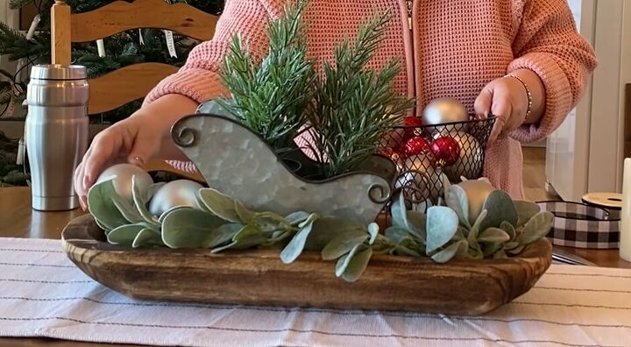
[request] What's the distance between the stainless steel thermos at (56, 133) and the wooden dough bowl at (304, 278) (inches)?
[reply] 29.2
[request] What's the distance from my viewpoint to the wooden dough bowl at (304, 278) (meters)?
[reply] 1.186
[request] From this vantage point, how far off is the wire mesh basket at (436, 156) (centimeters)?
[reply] 139.6
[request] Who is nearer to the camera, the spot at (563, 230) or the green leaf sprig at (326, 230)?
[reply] green leaf sprig at (326, 230)
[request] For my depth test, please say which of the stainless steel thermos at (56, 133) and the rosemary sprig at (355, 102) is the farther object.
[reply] stainless steel thermos
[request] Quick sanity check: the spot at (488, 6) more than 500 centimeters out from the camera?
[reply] no
